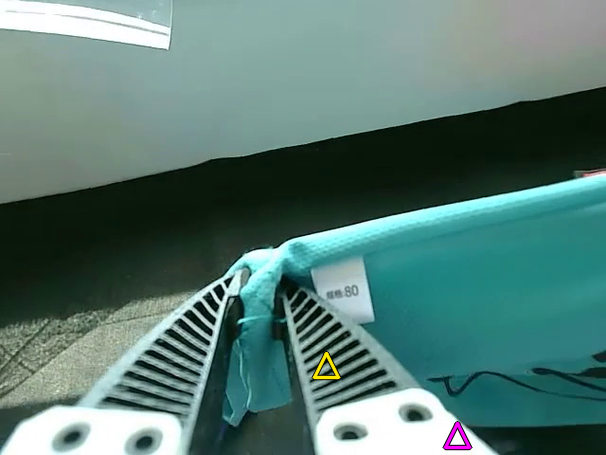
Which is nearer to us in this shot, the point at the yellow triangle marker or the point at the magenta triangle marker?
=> point at the magenta triangle marker
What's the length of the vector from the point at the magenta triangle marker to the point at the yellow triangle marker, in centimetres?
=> 3.0
